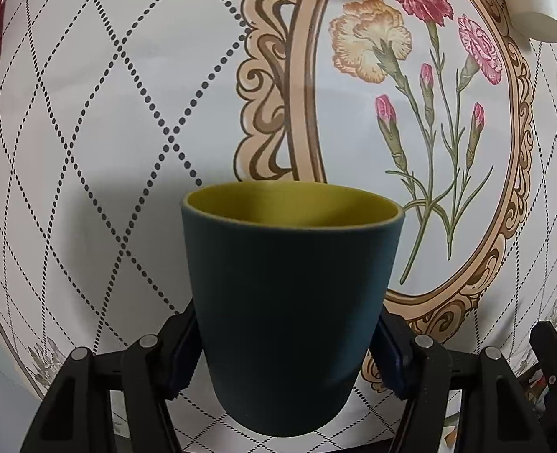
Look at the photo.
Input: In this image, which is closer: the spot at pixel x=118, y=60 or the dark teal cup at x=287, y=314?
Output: dark teal cup at x=287, y=314
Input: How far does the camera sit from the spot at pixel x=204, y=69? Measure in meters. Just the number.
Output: 0.096
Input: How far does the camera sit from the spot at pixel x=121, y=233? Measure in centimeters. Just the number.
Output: 11.5
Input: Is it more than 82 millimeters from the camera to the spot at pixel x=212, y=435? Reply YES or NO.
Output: YES
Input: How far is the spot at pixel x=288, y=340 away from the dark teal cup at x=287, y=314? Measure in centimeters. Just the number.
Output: 0.9
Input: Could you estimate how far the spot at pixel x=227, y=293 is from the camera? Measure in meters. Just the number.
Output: 0.062
